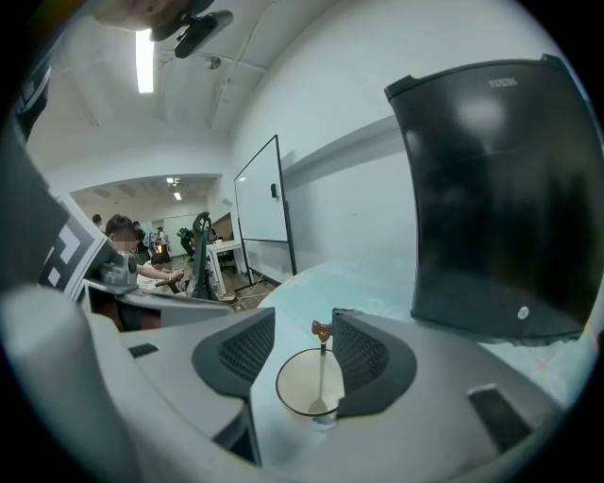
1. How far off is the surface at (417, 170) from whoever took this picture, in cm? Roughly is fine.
18cm
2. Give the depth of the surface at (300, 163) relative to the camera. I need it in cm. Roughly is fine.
112cm
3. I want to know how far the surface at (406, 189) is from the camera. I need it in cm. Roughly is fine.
67cm
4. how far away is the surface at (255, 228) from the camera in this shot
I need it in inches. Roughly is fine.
61in
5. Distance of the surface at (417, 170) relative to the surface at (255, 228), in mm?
1536mm
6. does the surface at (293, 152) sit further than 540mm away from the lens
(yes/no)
yes
